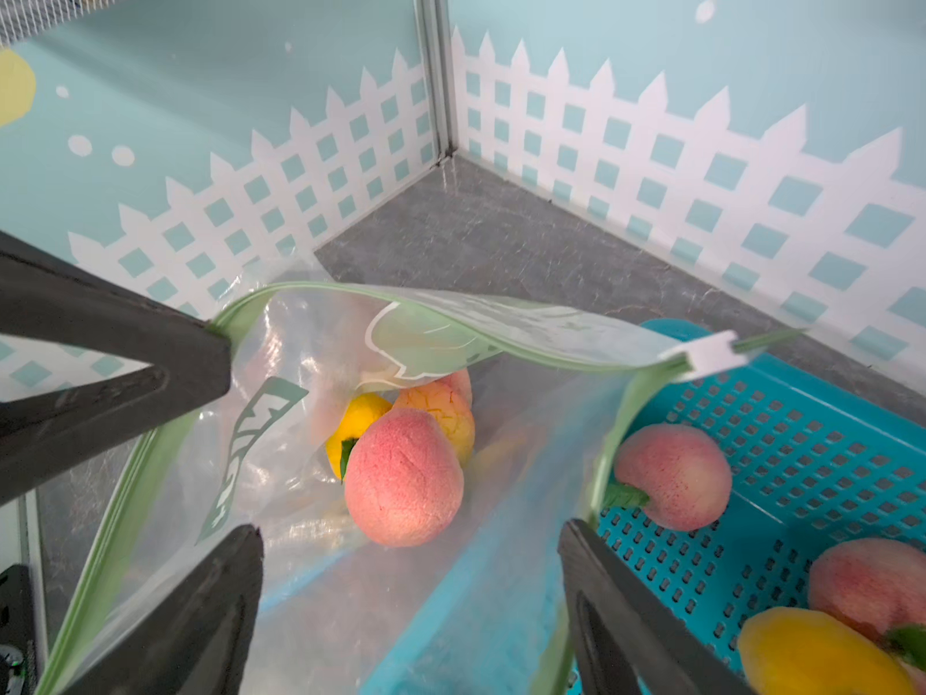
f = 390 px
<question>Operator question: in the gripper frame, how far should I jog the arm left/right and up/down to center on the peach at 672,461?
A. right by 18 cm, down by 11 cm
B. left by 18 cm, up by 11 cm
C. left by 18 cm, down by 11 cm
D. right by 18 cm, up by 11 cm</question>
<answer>A.</answer>
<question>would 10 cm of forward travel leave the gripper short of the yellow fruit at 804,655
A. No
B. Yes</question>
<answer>A.</answer>
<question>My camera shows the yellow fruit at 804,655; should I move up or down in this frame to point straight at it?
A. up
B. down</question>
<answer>B.</answer>
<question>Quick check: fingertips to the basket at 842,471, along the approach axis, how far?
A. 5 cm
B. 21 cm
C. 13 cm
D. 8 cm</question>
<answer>C.</answer>
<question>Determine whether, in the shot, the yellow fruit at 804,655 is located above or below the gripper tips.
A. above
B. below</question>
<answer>B.</answer>
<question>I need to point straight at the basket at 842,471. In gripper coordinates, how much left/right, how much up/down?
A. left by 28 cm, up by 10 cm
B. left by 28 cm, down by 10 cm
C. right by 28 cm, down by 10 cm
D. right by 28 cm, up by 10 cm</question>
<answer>C.</answer>
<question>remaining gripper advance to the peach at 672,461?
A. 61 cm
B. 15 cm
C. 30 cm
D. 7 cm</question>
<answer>B.</answer>
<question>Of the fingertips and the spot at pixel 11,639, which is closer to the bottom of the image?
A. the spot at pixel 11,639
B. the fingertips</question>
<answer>A.</answer>
